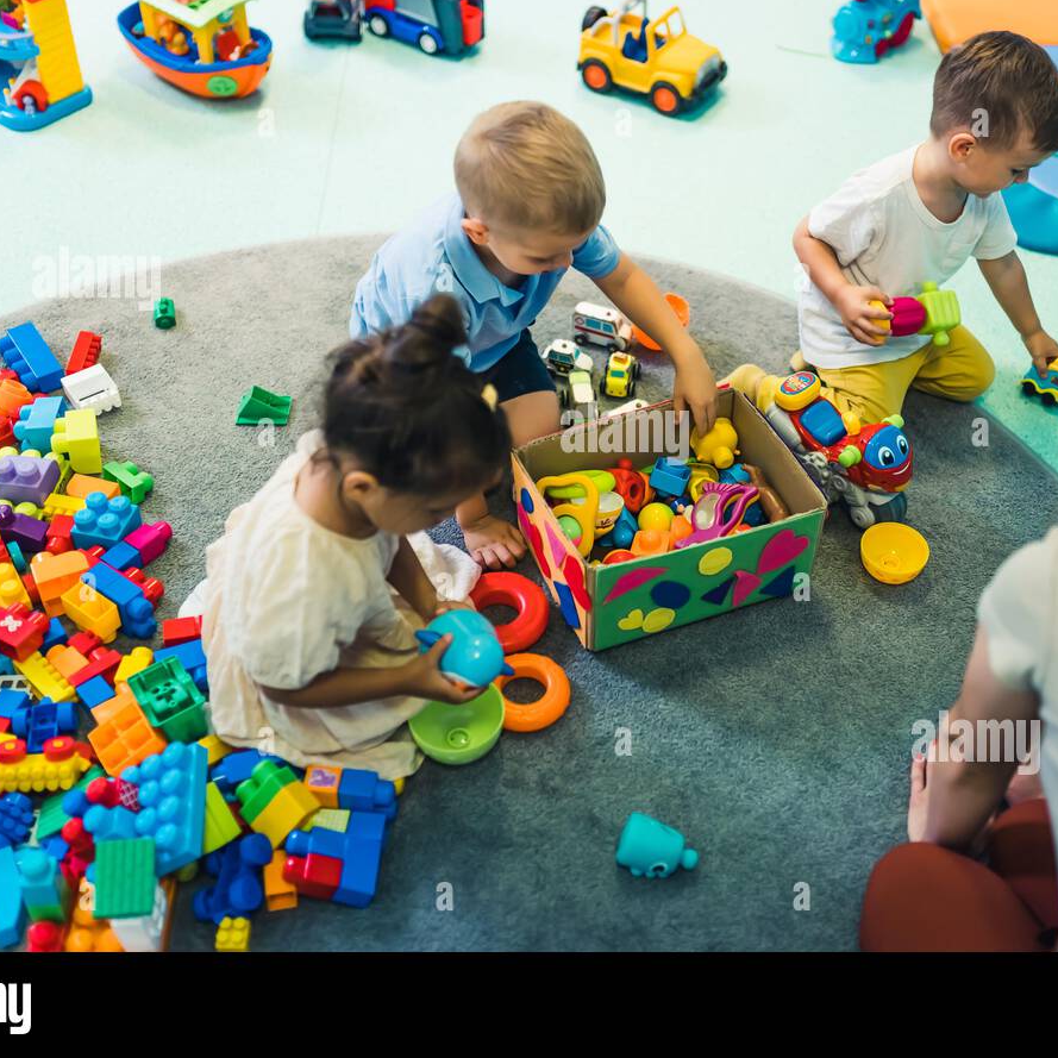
In the real world, how wide is the cardboard toy box? Round it. -> ~0.4m
Determine the length of the green plastic bowl located at (x=459, y=728). Round it. -> ~0.1m
Planning a pinch grasp: is the blue plastic block located at (x=161, y=807) narrower than the 0.05m finger gap? Yes or no? -> no
Quick one: is the toy caterpillar train under 0.1m wide? Yes or no? -> no
In this picture, how far from the camera is the blue plastic block located at (x=161, y=807)? Round it. -> ~2.0m
